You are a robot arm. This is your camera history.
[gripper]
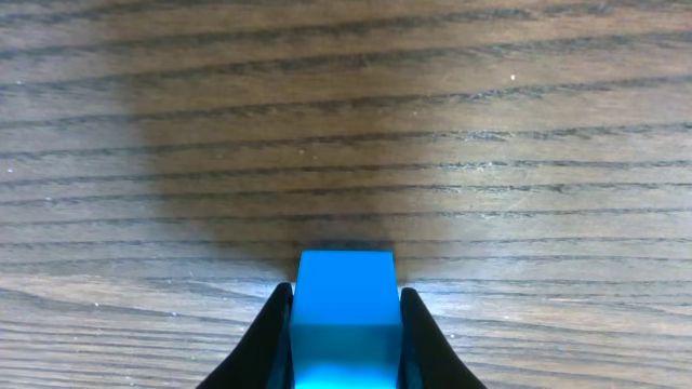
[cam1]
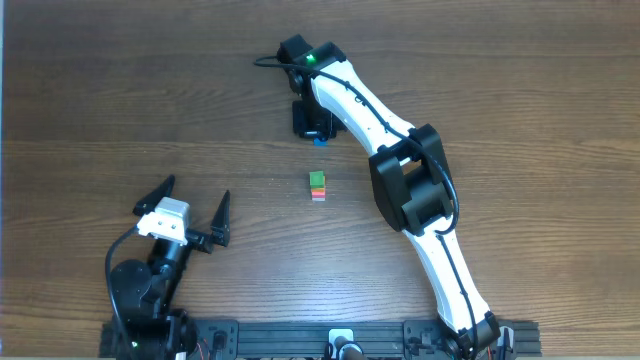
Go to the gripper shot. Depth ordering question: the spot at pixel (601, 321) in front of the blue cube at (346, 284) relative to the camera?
No

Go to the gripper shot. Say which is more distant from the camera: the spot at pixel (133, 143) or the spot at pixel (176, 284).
The spot at pixel (176, 284)

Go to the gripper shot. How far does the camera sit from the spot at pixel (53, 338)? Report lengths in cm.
12 cm

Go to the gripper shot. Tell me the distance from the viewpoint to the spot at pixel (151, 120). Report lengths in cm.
8 cm

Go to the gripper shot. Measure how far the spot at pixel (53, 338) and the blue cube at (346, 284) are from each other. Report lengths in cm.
11 cm

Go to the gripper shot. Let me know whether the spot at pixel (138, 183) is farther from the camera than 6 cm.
Yes

